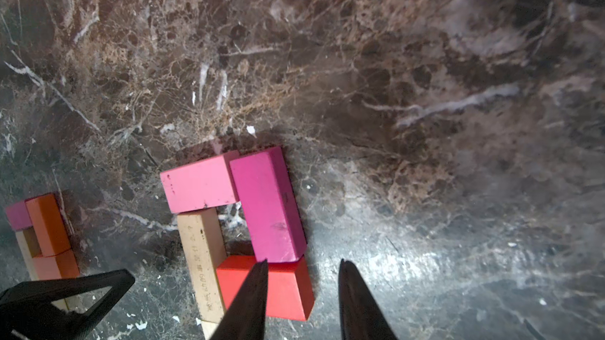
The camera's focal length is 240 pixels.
Relative to the jaws, the side-to-side position of the orange block is 27.1 cm left.
The forward distance from the fingertips along the approach axis to the orange block is 12.2 cm.
